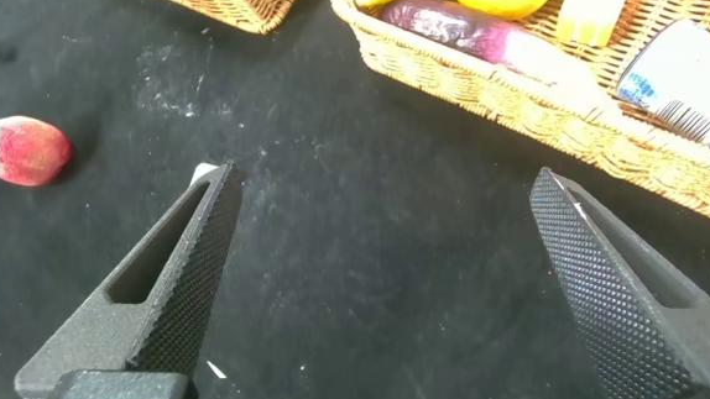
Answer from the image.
Say the depth of the spot at pixel x=165, y=389. Report lengths in m.
0.064 meters.
what depth is the peach at x=21, y=150 at
Report lengths in m.
0.388 meters.
which of the spot at pixel x=398, y=14 and the spot at pixel x=162, y=125 does the camera see from farther away
The spot at pixel x=162, y=125.
What's the depth of the spot at pixel x=356, y=197 in this frame? Report lengths in m.
0.308 meters.
How far is the spot at pixel x=452, y=63 from where the picture was taken? Report lengths in m.
0.239 meters.
